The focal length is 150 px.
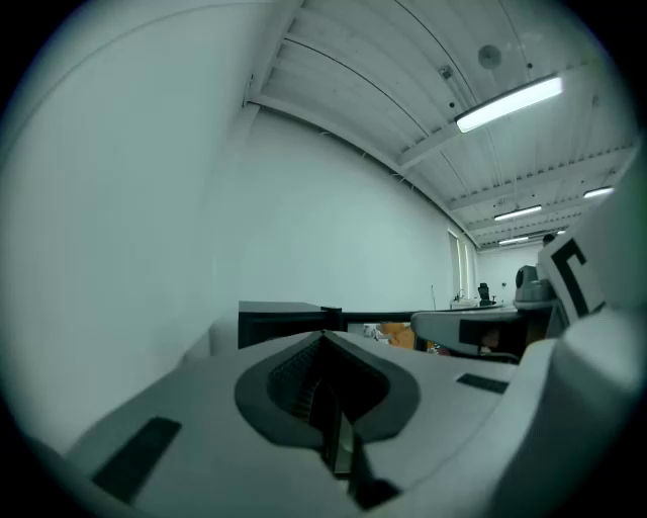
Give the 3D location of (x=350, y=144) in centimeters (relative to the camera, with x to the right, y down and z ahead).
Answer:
(30.2, -131.4, 149.6)

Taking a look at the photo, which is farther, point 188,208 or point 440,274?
point 440,274

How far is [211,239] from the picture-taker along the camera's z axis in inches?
30.47

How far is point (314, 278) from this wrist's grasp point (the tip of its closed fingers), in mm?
967

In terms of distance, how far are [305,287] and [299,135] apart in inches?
54.38

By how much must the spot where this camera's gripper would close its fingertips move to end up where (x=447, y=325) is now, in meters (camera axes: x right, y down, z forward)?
(0.095, 0.002, -0.009)

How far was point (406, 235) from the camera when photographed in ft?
5.72

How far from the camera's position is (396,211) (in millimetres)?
1712

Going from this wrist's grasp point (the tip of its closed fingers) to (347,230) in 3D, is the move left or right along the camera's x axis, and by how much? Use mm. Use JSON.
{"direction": "right", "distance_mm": 192}

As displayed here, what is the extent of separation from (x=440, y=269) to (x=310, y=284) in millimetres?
2289

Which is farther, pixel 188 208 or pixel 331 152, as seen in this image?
pixel 331 152

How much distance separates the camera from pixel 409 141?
55.95 inches

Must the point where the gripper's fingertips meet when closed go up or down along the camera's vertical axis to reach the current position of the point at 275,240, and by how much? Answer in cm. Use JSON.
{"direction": "up", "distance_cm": 17.5}

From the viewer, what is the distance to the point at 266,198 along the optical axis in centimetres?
97.7

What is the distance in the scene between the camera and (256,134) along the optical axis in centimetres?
98.9

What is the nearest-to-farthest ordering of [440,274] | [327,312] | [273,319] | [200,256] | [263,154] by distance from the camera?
[273,319] → [327,312] → [200,256] → [263,154] → [440,274]

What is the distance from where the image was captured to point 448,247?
2506mm

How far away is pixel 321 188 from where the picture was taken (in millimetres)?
1218

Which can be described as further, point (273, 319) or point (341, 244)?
point (341, 244)

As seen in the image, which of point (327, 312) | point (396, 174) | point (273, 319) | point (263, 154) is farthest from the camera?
point (396, 174)

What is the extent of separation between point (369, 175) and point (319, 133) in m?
0.71

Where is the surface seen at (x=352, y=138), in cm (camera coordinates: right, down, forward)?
(29.7, -126.1, 133.7)

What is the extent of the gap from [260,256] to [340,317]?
0.64 m

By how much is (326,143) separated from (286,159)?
0.55 m

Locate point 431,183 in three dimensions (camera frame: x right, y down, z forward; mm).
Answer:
(1789, -1254, 2088)

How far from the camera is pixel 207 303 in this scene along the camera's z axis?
72.1cm

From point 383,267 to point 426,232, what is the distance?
1.24 metres
